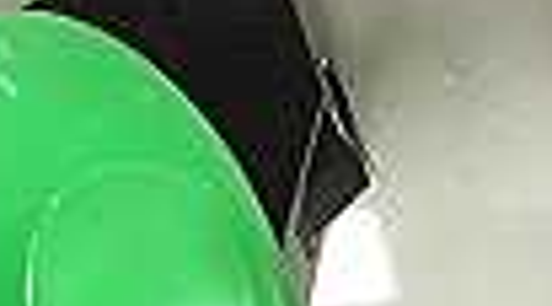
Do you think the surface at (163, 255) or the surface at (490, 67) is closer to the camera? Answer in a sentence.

The surface at (163, 255) is in front.

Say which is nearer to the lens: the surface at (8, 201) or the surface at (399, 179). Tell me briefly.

the surface at (8, 201)

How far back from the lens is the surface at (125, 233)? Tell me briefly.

16.9 cm or so.

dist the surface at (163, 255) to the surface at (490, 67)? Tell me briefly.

Roughly 65.7 cm in a straight line.

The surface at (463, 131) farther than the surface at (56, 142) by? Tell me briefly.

Estimated 54.5 cm.

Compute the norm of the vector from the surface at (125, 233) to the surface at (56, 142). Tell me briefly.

About 4.2 cm apart.

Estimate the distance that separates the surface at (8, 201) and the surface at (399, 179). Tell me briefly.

approx 61.6 cm

